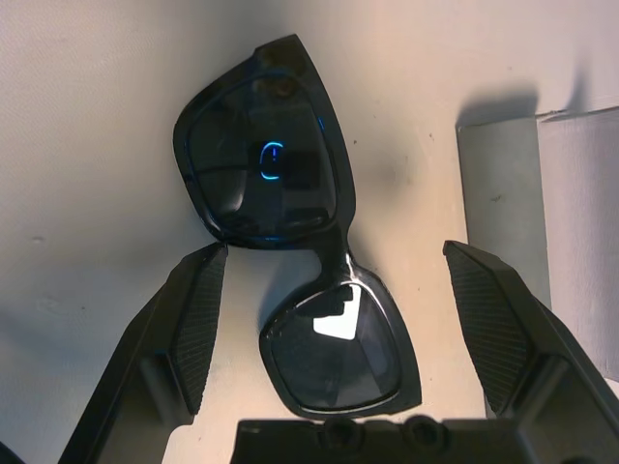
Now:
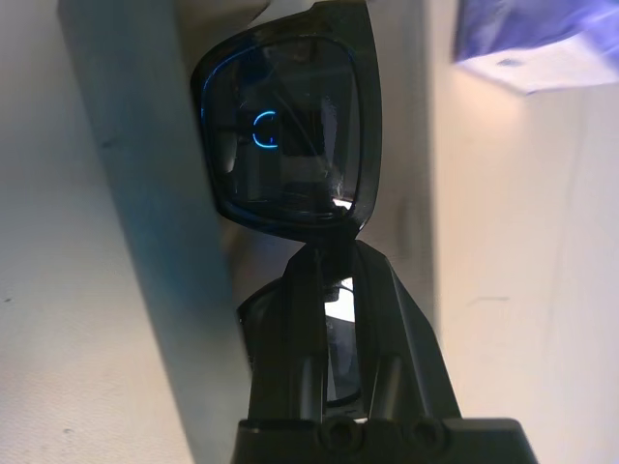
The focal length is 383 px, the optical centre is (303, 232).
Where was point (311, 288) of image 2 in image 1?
on the gripper
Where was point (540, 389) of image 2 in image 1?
out of view
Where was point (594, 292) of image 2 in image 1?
out of view
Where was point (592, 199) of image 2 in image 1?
out of view
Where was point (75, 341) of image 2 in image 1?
[450, 335]
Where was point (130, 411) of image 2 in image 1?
[469, 393]
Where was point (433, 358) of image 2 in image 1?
on the gripper
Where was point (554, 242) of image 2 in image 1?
out of view
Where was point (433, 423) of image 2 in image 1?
on the gripper
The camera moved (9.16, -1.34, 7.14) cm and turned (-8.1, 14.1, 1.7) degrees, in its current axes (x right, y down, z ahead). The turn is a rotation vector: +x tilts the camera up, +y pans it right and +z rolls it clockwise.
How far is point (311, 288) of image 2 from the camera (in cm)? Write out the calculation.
Same point in image 1: it moves with the camera, so can't triangulate
Depth ~ 10.0 cm
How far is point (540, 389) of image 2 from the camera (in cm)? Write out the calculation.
Same point in image 1: out of view, so can't triangulate
Depth ~ 35.2 cm
